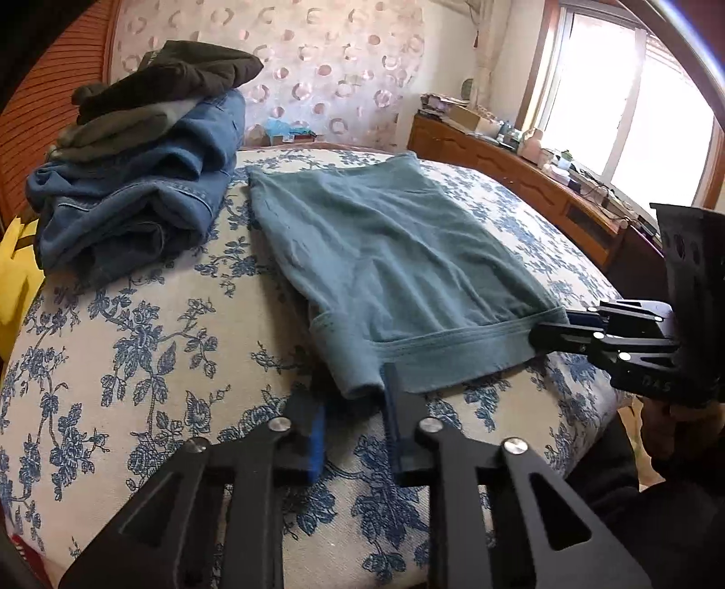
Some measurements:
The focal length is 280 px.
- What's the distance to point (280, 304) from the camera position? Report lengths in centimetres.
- 16.0 cm
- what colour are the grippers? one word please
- black
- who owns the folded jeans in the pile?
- i can't tell who owns them from a photo.
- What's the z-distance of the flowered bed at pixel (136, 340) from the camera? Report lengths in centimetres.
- 12.1 cm
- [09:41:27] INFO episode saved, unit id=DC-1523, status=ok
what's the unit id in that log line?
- it's DC-1523
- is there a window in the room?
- yes, there's a bright window on the right.
